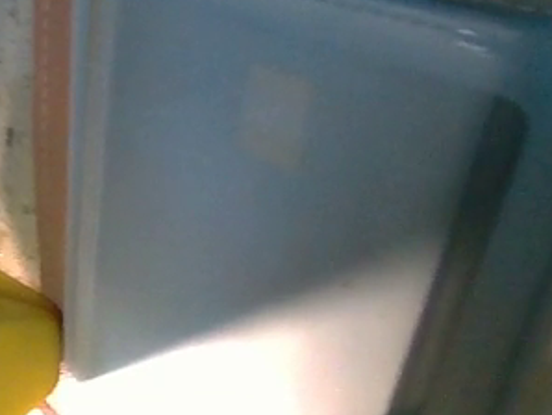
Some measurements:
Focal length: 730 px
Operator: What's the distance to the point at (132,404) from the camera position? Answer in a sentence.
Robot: That's 4.8 inches.
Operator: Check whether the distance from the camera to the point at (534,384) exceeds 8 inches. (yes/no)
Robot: No.
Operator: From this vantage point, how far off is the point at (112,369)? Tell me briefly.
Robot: Roughly 4.9 inches from the viewpoint.
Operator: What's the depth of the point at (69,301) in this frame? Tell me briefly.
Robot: 5.0 inches or so.
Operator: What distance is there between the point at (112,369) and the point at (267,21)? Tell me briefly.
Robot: ~2.7 inches
